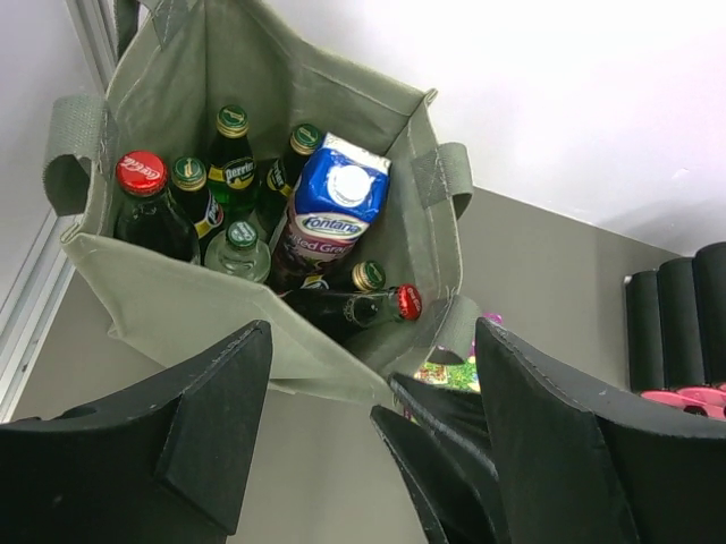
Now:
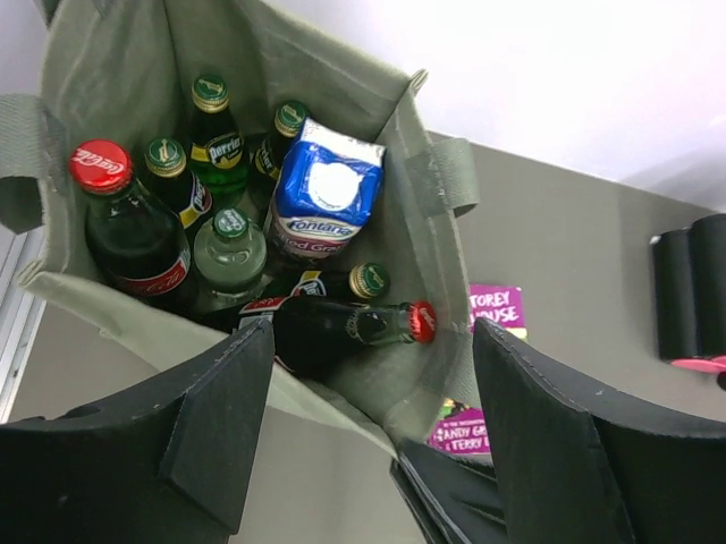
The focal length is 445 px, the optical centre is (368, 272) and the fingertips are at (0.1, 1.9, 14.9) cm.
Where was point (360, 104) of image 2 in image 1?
[375, 123]
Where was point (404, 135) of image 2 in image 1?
[414, 140]
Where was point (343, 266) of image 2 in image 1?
[345, 269]
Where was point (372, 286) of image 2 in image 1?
[373, 279]
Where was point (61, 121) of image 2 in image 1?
[117, 124]
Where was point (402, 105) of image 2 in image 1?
[415, 117]
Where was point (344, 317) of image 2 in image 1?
[342, 303]
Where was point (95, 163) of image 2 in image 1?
[137, 169]
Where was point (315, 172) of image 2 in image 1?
[335, 172]
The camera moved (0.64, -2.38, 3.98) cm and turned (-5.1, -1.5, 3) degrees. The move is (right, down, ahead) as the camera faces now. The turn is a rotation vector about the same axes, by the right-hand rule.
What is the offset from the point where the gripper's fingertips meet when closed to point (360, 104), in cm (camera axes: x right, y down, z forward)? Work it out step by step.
Same point in image 1: (375, 123)
Lens distortion: too large to triangulate
Depth: about 31.5 cm
Right of the camera = (x - centre x) * depth / focal length = (360 - 368) * 31.5 / 445 = -0.6 cm
Down from the camera = (y - centre y) * depth / focal length = (104 - 272) * 31.5 / 445 = -11.9 cm
Offset = (right, down, depth) - fingertips = (-0.6, -11.9, 31.5) - (0.1, 1.9, 14.9) = (-0.7, -13.8, 16.6) cm
Between the fingers? no
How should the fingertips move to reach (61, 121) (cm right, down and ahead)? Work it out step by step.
Same point in image 1: (117, 124)
Lens distortion: small
With the camera's turn undone = (117, 124) rotated by (5.1, 1.5, -3) degrees = (116, 95)
Shift in x = 116 - 61 = 55 px
Pixels from centre = 116 - 368 = -252 px
Depth = (focal length * move right - pixels from centre * move ahead) / shift = (445 * 0.64 - (-252) * 3.98) / 55 = (284.8 - (-1002.96)) / 55 = 1287.76 / 55 = 23.4 cm
Right of the camera: about -16.4 cm
Down from the camera: about -8.0 cm
Offset = (right, down, depth) - fingertips = (-16.4, -8.0, 23.4) - (0.1, 1.9, 14.9) = (-16.5, -9.9, 8.5) cm
Between the fingers? no
